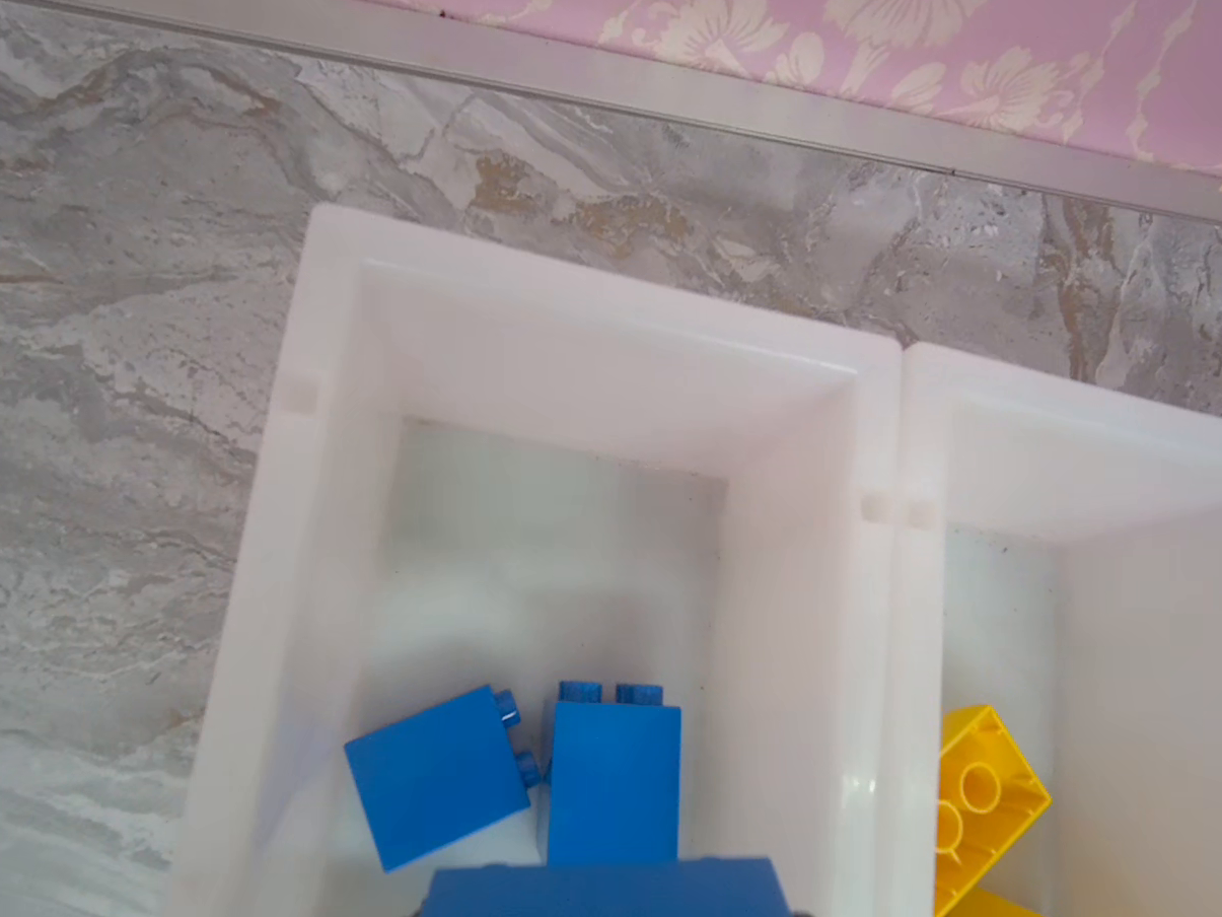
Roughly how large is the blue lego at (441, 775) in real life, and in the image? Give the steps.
True size ≈ 3.8 cm
Edges: (363, 808), (511, 747)
Size in the image = √((511 - 363)² + (808 - 747)²) = 160 px
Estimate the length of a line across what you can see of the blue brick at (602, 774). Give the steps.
True size ≈ 3.2 cm
Edges: (549, 773), (679, 776)
Size in the image = √((679 - 549)² + (776 - 773)²) = 130 px
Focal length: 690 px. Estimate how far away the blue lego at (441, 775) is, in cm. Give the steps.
Depth = focal length × true size / size in the image = 690 × 3.8 / 160 = 16.4 cm
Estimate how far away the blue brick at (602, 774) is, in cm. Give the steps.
Depth = focal length × true size / size in the image = 690 × 3.2 / 130 = 17.0 cm
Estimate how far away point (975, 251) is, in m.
0.25
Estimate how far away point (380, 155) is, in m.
0.21
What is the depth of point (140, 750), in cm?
17.8
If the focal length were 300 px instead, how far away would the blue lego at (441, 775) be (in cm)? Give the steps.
Depth = focal length × true size / size in the image = 300 × 3.8 / 160 = 7.1 cm
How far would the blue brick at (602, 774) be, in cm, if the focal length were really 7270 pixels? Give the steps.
Depth = focal length × true size / size in the image = 7270 × 3.2 / 130 = 179.0 cm
